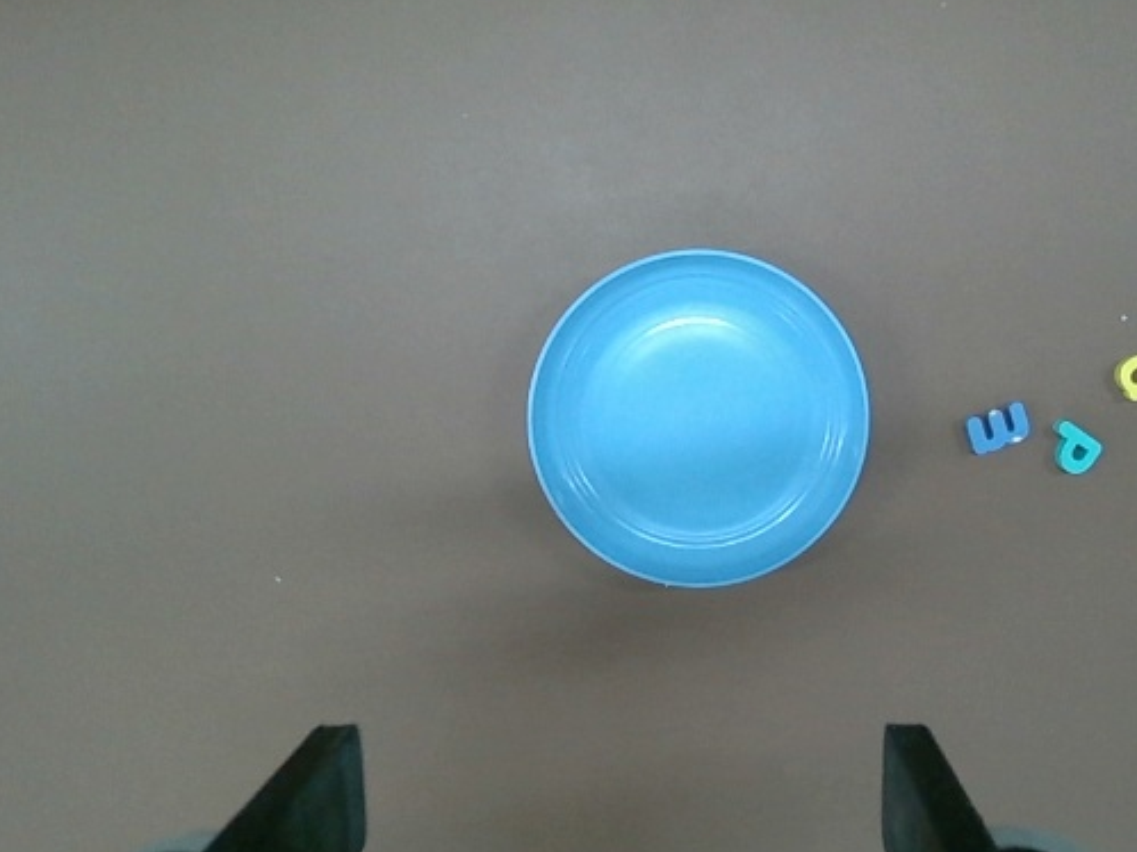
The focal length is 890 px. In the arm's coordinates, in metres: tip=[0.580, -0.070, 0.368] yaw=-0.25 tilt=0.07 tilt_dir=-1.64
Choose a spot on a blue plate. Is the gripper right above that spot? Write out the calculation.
Blue plate: pixel (698, 418)
Going straight down, the gripper lands at: (656, 420)
Gap right in the image ≈ 0.025 m
Gap up in the image ≈ 0.000 m
Image right, in the arm's axes = (cos(yaw), sin(yaw)) = (cos(-0.25), sin(-0.25)) = (0.969, -0.247)
Image up, in the arm's axes = (-sin(yaw), cos(yaw)) = (0.247, 0.969)
Move = gap right × image right + gap up × image up = 0.025 × (0.969, -0.247) + 0.000 × (0.247, 0.969) = (0.024, -0.006) m
New position = tip + move = (0.580, -0.070) + (0.024, -0.006) = (0.604, -0.076) m
Length of the move = √(0.024² + (-0.006)²) = 0.025 m
Lined up (within 0.02 m)? 0.025 ≥ 0.02, so no
